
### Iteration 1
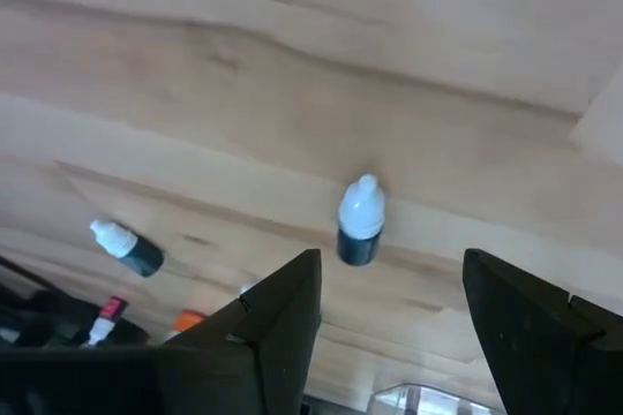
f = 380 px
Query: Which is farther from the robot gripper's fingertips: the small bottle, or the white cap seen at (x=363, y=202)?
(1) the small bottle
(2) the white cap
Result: 1

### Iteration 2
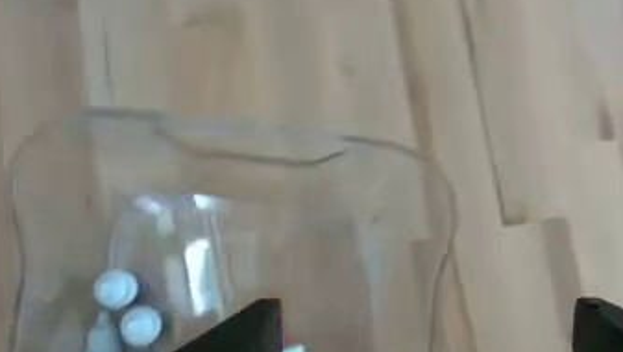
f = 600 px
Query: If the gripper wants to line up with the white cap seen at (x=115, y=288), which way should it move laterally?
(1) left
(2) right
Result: 1
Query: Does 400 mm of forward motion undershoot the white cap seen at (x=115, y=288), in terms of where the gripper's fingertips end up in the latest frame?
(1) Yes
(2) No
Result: 2
